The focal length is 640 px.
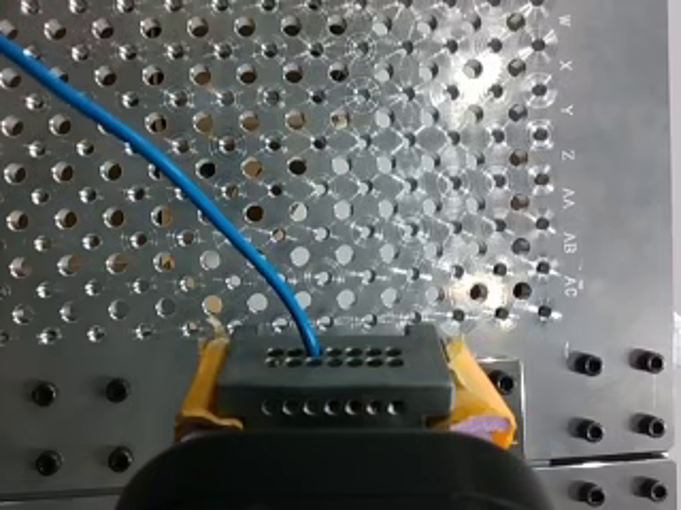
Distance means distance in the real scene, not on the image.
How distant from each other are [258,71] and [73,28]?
80 mm

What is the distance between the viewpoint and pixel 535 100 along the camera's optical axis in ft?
0.96

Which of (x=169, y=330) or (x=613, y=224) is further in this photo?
(x=613, y=224)

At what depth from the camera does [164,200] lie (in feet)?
0.91

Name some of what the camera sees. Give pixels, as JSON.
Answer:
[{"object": "dark connector", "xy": [337, 375]}]

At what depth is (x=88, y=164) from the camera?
274 mm

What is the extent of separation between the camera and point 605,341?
29.9cm

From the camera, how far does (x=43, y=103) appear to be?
0.27m

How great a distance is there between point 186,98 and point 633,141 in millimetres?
202

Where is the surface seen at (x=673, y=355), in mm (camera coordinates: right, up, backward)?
(154, -47, -302)

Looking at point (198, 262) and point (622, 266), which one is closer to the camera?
point (198, 262)

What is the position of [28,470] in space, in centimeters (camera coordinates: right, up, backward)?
(-13.5, -9.4, -27.3)

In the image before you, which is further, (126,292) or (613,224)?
(613,224)

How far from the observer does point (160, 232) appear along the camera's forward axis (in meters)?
0.28

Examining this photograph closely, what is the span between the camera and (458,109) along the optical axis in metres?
0.29

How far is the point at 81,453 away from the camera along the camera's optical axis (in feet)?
0.90

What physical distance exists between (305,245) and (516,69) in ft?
0.41

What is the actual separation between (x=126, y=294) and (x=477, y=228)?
6.24 inches
